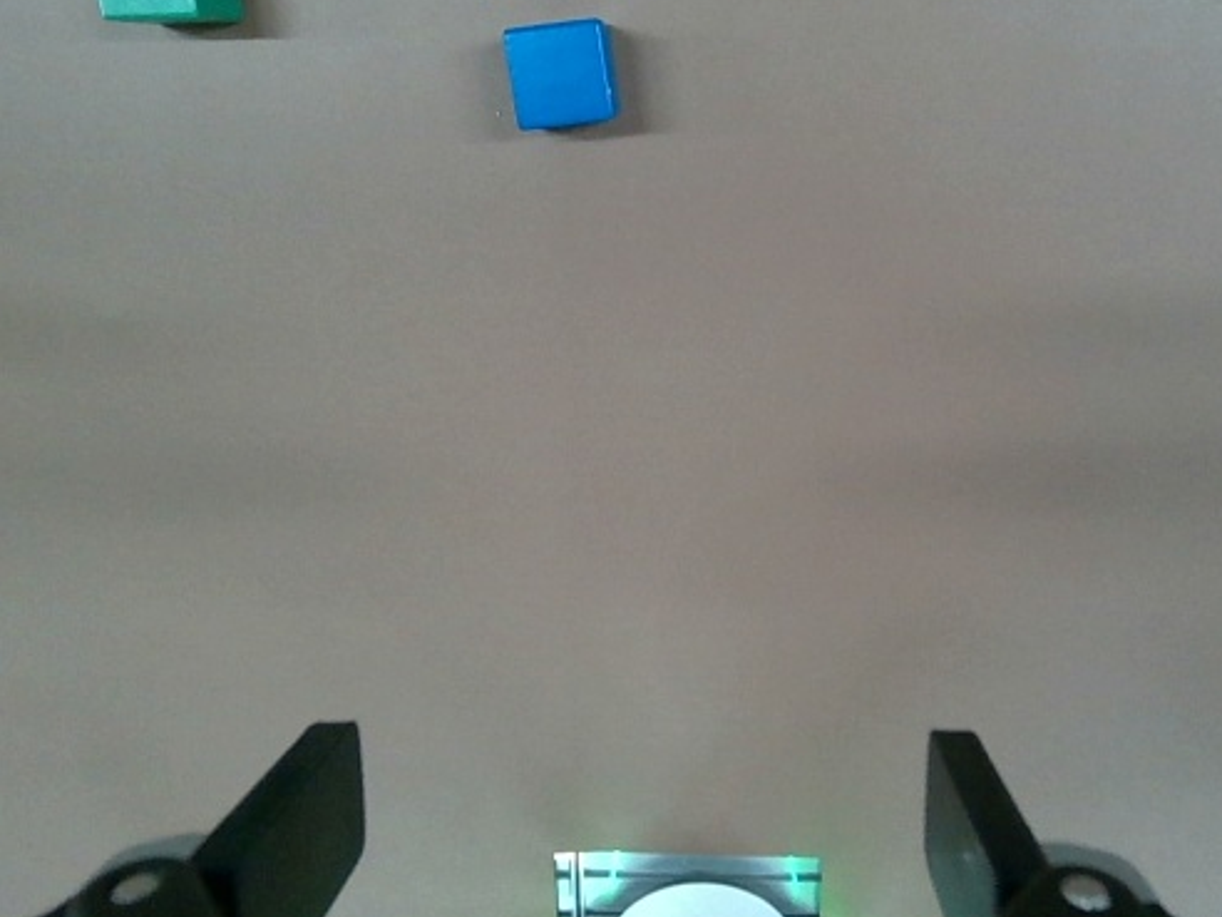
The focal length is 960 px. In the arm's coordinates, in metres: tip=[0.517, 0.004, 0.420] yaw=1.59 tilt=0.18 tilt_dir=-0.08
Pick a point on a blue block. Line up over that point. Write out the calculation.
Blue block: pixel (560, 63)
Spot straight below the gripper: (704, 293)
Offset right in the picture ≈ -0.063 m
Offset up in the picture ≈ 0.125 m
Picture right, in the arm's axes = (cos(yaw), sin(yaw)) = (cos(1.59), sin(1.59)) = (-0.019, 1.000)
Picture up, in the arm's axes = (-sin(yaw), cos(yaw)) = (-1.000, -0.019)
Move = offset right × picture right + offset up × picture up = -0.063 × (-0.019, 1.000) + 0.125 × (-1.000, -0.019) = (-0.124, -0.065) m
Goal = tip + move = (0.517, 0.004) + (-0.124, -0.065) = (0.393, -0.061) m
Length of the move = √((-0.124)² + (-0.065)²) = 0.140 m
Already lined up (within 0.02 m)? 0.140 ≥ 0.02, so no
